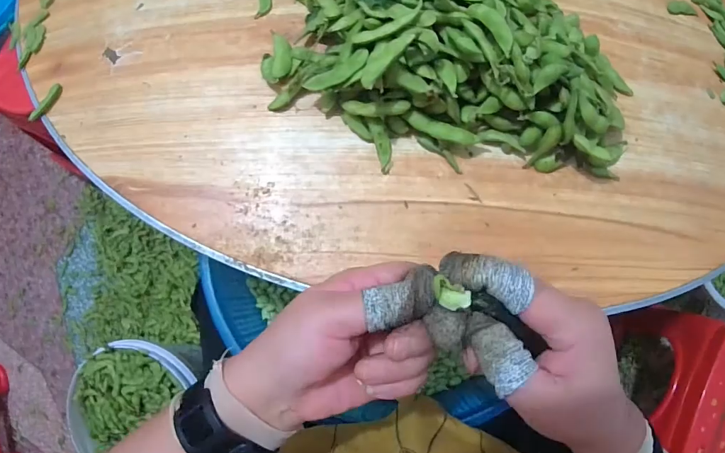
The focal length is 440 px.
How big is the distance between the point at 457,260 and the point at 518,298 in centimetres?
3.5

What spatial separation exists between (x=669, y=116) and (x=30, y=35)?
0.640 meters

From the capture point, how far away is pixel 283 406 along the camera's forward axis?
22.6 centimetres

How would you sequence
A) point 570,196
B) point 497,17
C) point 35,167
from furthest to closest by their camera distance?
point 35,167 → point 570,196 → point 497,17

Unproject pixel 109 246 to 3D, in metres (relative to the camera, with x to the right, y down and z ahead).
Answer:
(-0.707, 0.048, 1.075)

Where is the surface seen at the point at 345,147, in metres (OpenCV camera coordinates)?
(-0.012, -0.056, 0.307)

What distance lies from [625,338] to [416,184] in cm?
128.7

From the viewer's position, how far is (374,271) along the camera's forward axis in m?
0.238

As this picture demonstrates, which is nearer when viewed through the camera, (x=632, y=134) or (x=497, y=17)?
(x=497, y=17)

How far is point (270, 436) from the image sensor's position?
0.235 meters

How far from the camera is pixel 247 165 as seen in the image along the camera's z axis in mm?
307

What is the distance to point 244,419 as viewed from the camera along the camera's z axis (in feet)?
0.742

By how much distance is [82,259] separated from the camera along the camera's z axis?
3.530 feet

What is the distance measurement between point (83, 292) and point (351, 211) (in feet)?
3.673

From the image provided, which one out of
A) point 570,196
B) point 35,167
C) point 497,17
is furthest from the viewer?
point 35,167

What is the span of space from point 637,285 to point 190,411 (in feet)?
1.061

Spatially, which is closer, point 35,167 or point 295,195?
point 295,195

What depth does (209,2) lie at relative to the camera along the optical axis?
1.111 ft

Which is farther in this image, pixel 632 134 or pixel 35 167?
pixel 35 167

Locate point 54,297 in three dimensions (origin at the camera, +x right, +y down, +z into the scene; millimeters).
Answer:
(-937, 202, 1078)

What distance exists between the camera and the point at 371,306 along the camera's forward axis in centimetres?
21.2

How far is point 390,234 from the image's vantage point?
0.964 feet

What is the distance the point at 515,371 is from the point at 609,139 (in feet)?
0.703
